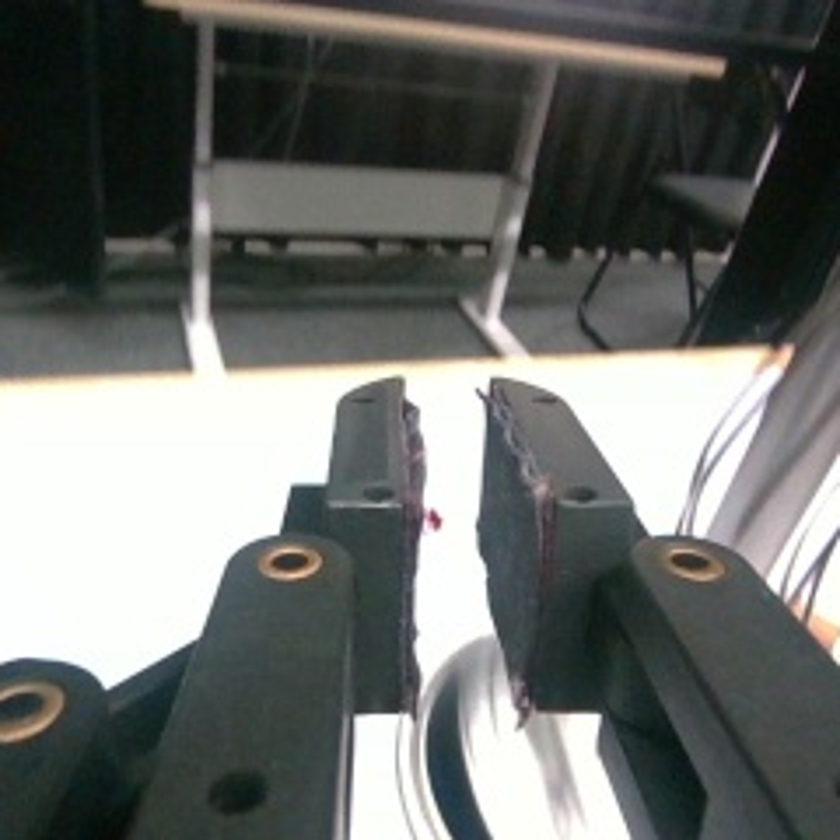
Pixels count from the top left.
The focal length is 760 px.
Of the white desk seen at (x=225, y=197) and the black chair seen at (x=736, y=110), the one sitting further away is the black chair.
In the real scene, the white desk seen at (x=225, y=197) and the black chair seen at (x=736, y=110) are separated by 144.9 cm, point to point.
